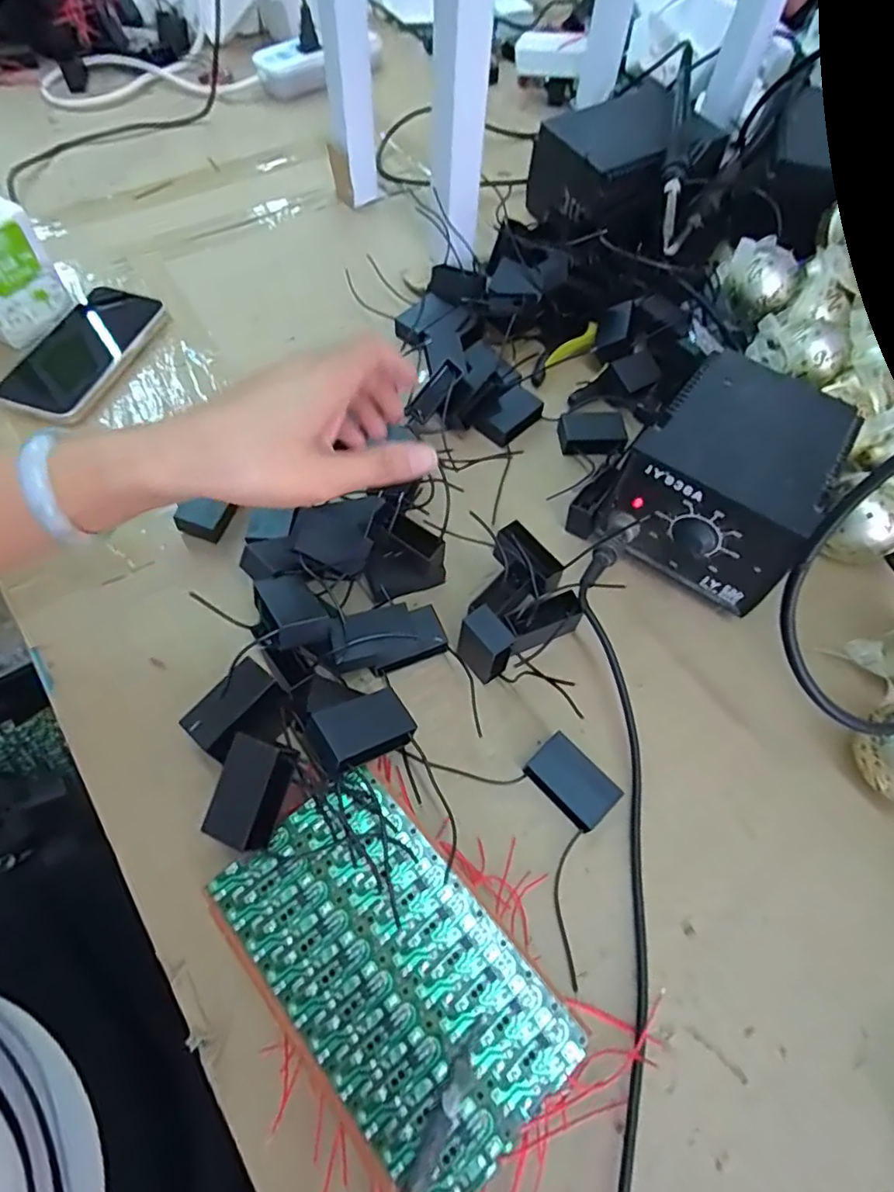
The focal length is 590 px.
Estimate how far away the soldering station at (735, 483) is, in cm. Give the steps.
Opposite edges: (793, 377), (674, 579)
Real span ≈ 15.6 cm
Span in pixels = √((793 - 674)² + (579 - 377)²) = 234 px
Distance from the camera = focal length · real span / span in pixels = 590 · 15.6 / 234 = 39.3 cm
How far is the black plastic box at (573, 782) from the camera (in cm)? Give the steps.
Opposite edges: (539, 747), (606, 815)
Real span ≈ 5.4 cm
Span in pixels = √((606 - 539)² + (815 - 747)²) = 95 px
Distance from the camera = focal length · real span / span in pixels = 590 · 5.4 / 95 = 33.5 cm
